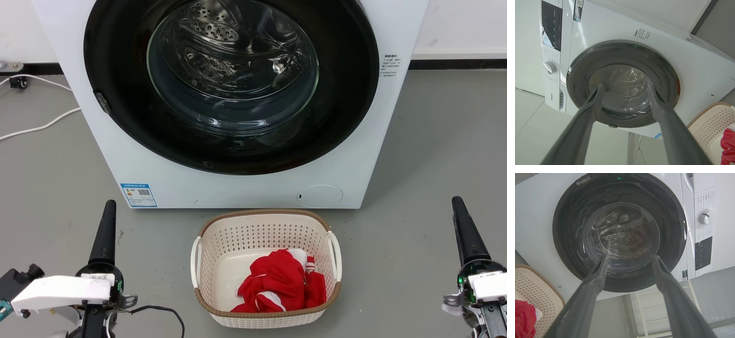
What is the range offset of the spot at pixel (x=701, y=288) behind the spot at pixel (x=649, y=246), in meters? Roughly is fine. 1.31
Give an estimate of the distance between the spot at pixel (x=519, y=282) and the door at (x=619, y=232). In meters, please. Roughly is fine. 0.45
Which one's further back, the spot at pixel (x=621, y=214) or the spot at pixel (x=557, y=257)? spot at pixel (x=557, y=257)
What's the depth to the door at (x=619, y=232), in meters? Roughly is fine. 0.49
